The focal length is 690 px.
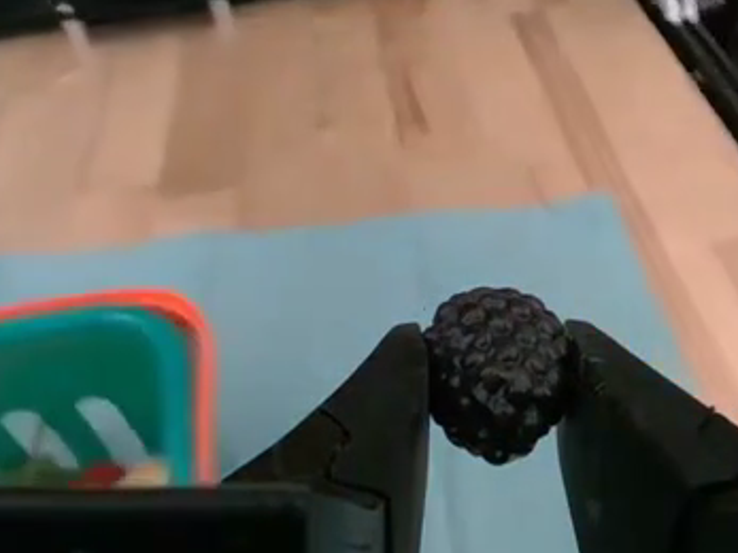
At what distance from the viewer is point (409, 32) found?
486mm

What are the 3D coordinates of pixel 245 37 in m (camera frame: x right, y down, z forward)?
(-0.090, -0.176, 0.507)

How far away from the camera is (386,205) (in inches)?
14.88

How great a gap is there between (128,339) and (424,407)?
16.8cm

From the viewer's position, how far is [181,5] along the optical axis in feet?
1.727

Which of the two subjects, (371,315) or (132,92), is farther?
(132,92)

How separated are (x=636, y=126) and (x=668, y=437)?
1.207ft

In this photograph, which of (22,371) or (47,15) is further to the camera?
(47,15)

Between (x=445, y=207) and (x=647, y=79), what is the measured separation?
17.1cm

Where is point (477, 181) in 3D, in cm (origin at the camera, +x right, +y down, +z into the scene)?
(6.1, -5.3, 38.0)

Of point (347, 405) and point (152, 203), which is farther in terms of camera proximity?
point (152, 203)

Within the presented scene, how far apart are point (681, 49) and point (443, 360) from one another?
432mm

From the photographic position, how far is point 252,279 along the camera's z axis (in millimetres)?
355

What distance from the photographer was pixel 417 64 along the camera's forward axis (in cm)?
45.9

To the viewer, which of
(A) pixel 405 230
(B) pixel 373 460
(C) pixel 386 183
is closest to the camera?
(B) pixel 373 460

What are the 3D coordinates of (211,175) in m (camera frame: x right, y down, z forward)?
(-0.092, -0.060, 0.413)

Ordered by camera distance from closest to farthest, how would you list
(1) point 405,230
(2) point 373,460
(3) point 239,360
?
(2) point 373,460 < (3) point 239,360 < (1) point 405,230

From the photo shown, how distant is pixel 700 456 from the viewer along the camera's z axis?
63 mm

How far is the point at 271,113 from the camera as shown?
44.5 cm

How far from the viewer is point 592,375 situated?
0.084m

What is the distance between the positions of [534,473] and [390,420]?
8.48 inches

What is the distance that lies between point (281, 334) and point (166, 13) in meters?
0.325

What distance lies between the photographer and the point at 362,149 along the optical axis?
41.0 centimetres
